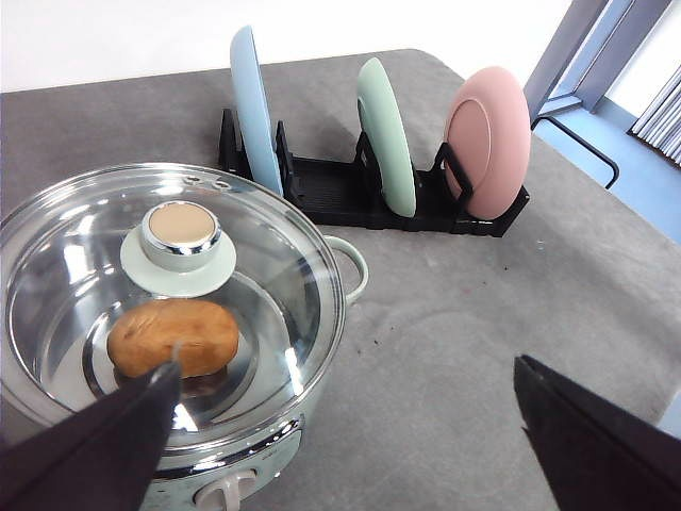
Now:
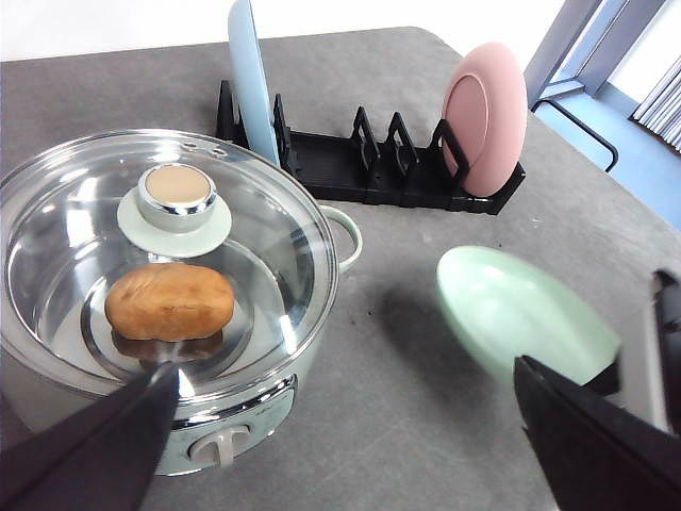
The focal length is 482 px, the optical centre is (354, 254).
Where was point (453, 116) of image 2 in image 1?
[455, 140]
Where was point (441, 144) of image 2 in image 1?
[443, 167]
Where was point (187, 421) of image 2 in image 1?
[193, 468]
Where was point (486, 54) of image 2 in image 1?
[488, 79]
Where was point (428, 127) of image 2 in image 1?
[430, 149]
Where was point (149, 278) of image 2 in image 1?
[152, 315]
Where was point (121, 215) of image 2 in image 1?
[124, 254]
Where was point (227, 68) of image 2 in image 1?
[229, 95]
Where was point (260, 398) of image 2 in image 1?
[267, 442]
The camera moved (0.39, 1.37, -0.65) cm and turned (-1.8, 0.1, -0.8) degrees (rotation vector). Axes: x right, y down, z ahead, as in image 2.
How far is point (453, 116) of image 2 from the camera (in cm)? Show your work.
In image 1: (455, 140)
Lens distortion: small
Corrected for the turn = (455, 140) rotated by (1.8, -0.1, 0.8) degrees = (457, 125)
Parallax in y = 125 − 116 = 9 px, too small to triangulate
Depth ≈ 69.3 cm
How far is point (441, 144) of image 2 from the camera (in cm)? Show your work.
In image 1: (443, 167)
Lens distortion: small
Corrected for the turn = (443, 167) rotated by (1.8, -0.1, 0.8) degrees = (444, 153)
Parallax in y = 153 − 144 = 9 px, too small to triangulate
Depth ≈ 73.8 cm
